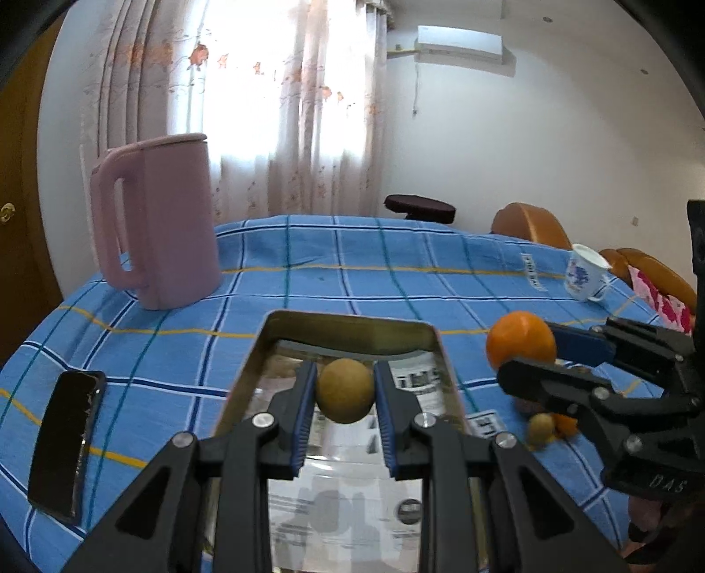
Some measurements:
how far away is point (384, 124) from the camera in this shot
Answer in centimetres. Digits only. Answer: 210.2
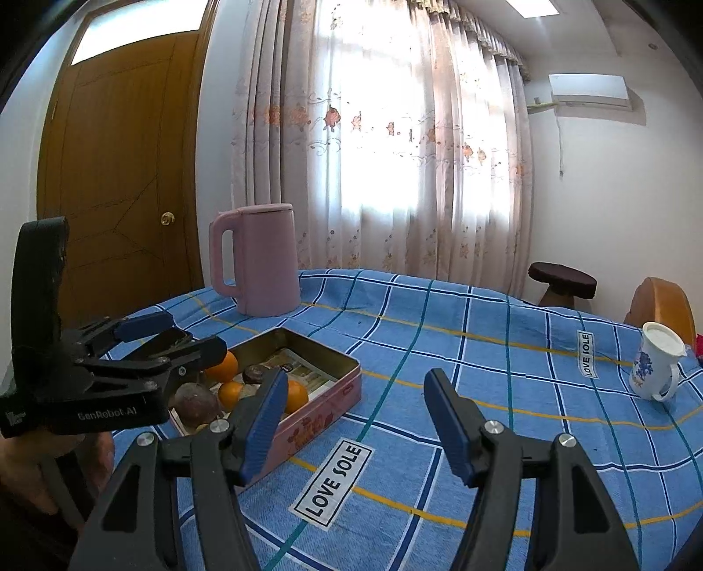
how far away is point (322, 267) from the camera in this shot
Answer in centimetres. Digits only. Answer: 123.4
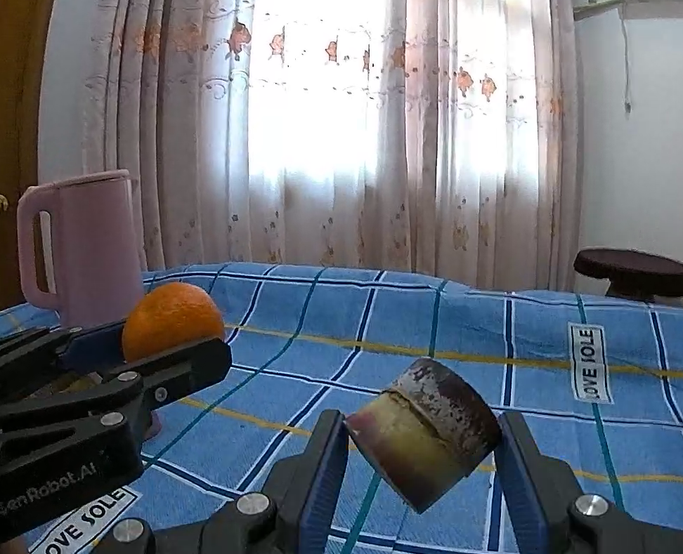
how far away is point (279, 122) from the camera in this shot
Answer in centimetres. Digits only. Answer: 129.0
